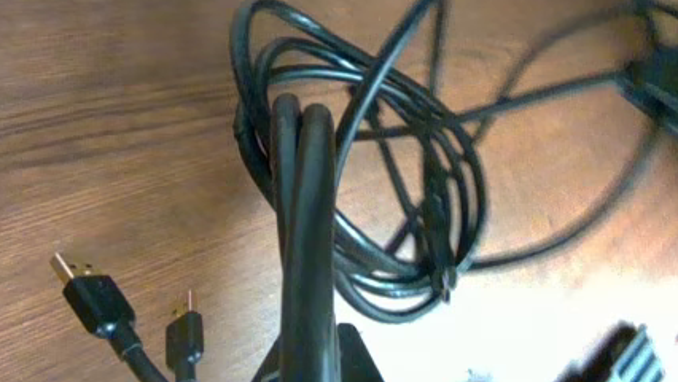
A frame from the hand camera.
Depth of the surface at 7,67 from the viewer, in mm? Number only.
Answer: 266
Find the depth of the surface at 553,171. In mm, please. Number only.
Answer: 545
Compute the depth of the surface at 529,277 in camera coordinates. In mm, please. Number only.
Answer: 486
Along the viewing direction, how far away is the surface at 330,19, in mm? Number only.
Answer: 406
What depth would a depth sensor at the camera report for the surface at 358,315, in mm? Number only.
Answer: 364
